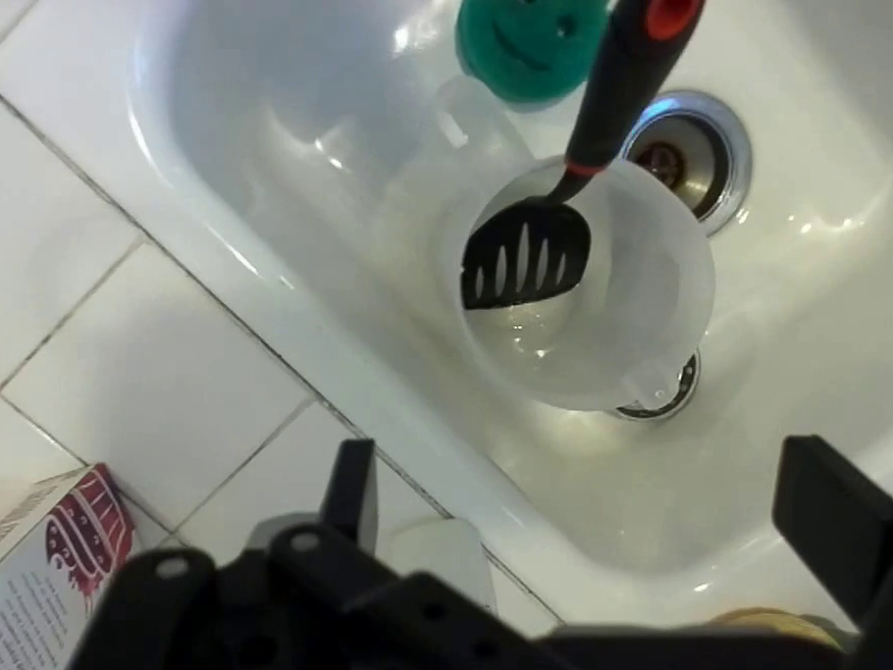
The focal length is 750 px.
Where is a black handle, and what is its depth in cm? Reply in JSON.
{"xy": [620, 69], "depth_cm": 26.1}
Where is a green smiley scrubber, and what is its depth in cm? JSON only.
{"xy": [529, 39], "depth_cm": 48.8}
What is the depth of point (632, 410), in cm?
58.1
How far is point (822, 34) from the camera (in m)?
0.508
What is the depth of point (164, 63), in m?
0.344
